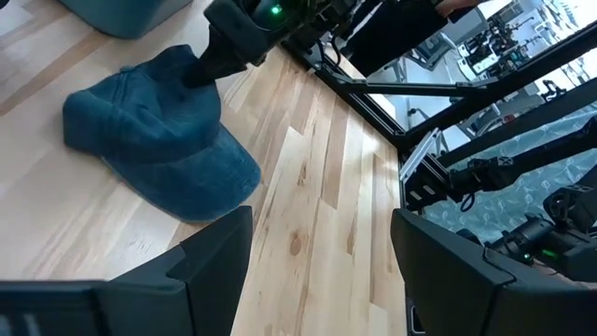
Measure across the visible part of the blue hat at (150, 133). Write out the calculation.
True span ≈ 17.9 cm
Edge pixels: (119, 72), (196, 220)
Apparent span = √((196 - 119)² + (220 - 72)²) = 167 px
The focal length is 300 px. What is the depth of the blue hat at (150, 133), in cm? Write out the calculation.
Distance from the camera = focal length × true span / apparent span = 300 × 17.9 / 167 = 32.2 cm
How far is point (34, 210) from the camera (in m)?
0.25
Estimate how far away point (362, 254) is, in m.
0.51
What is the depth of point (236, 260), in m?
0.09
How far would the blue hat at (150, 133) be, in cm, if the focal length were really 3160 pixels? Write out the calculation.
Distance from the camera = focal length × true span / apparent span = 3160 × 17.9 / 167 = 338.7 cm
